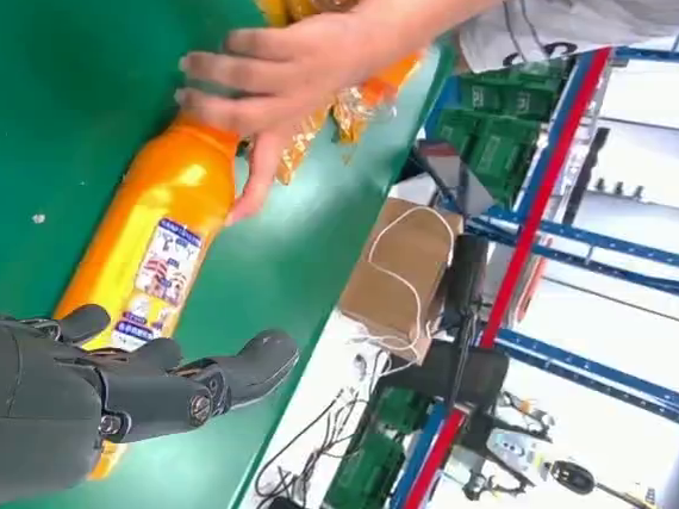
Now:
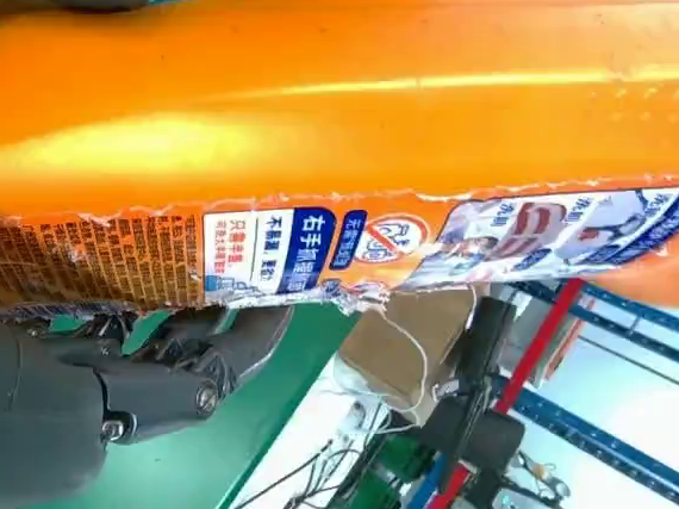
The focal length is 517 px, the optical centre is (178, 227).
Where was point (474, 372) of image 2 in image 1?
[461, 302]
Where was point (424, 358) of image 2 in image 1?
[417, 297]
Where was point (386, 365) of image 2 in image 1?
[383, 309]
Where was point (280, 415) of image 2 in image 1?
[295, 370]
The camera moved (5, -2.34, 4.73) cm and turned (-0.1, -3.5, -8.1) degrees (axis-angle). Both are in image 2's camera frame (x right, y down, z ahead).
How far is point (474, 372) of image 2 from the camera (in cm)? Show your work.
Same point in image 1: (461, 302)
Lens distortion: small
Without the rotation = (461, 302) rotated by (0.1, 3.5, 8.1) degrees = (489, 347)
Shift in y = 347 - 372 = -25 px
Pixels from centre = 347 - 227 = 120 px
Depth = (focal length × move down - pixels from centre × move ahead) / shift = (517 × (-2.34) - 120 × 4.73) / (-25) = (-1209.78 - 567.6) / (-25) = -1777.38 / (-25) = 71.1 cm
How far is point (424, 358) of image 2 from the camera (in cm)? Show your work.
Same point in image 1: (417, 297)
Lens distortion: small
Without the rotation = (417, 297) rotated by (0.1, 3.5, 8.1) degrees = (444, 334)
Shift in y = 334 - 358 = -24 px
Pixels from centre = 334 - 227 = 107 px
Depth = (focal length × move down - pixels from centre × move ahead) / shift = (517 × (-2.34) - 107 × 4.73) / (-24) = (-1209.78 - 506.11) / (-24) = -1715.89 / (-24) = 71.5 cm
